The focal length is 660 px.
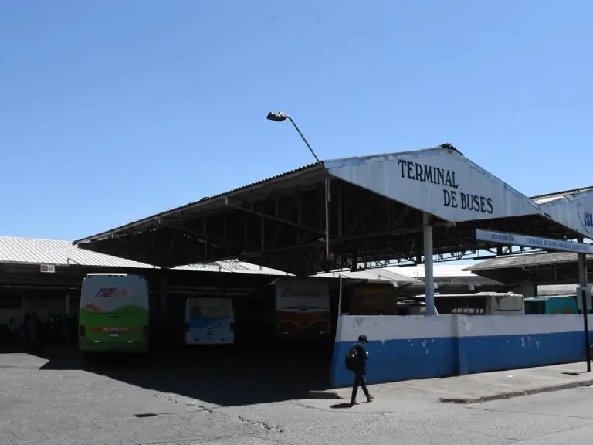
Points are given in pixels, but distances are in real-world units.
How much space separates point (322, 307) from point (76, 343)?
487 inches

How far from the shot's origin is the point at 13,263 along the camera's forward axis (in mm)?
29204

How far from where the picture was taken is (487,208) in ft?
69.4

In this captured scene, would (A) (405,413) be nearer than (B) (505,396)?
Yes

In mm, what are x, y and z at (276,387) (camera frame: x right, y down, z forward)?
(-496, 4145, 16650)

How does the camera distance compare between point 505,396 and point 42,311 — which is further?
point 42,311

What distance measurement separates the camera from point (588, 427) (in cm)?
1105

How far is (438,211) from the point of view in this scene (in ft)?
64.3

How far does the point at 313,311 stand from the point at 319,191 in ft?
32.4

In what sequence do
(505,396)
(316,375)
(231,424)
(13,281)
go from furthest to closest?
(13,281) > (316,375) > (505,396) > (231,424)

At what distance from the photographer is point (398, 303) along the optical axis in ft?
142

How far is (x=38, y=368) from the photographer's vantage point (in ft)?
68.4

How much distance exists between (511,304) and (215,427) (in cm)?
2824

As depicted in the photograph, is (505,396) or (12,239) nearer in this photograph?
(505,396)

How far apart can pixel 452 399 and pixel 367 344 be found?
8.81 ft

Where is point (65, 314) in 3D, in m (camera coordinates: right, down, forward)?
(-11.66, 4.65, 33.22)

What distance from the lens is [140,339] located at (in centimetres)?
2282

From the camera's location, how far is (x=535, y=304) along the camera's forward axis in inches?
1602

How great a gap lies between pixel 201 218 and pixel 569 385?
15.8m

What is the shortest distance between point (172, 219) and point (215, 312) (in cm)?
660

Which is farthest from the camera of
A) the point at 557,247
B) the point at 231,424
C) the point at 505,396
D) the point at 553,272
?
the point at 553,272

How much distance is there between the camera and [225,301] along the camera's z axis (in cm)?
3090

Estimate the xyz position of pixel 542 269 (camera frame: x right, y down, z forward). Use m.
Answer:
(18.77, 3.57, 50.88)
